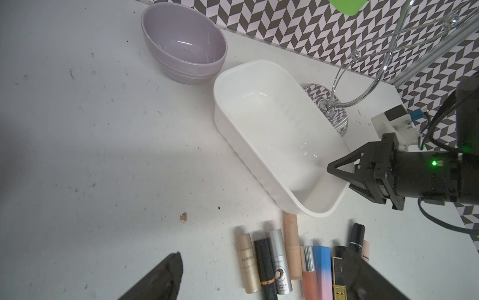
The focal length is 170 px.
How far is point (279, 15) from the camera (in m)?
0.424
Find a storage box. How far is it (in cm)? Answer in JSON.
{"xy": [261, 63], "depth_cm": 30.4}
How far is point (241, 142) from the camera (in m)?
0.242
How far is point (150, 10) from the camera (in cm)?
25.3
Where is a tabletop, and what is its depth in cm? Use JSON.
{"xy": [104, 155], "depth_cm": 21.6}
